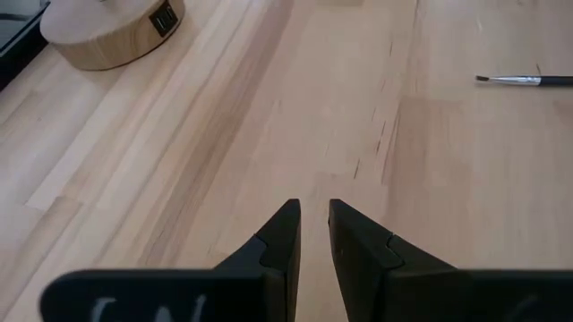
<question>I need the offset from my fingertips to the silver ferrule located at [525, 80] along my own left/right, up/down and forward/back axes.</question>
<answer>right: 15.3 centimetres, up: 4.1 centimetres, forward: 10.9 centimetres</answer>
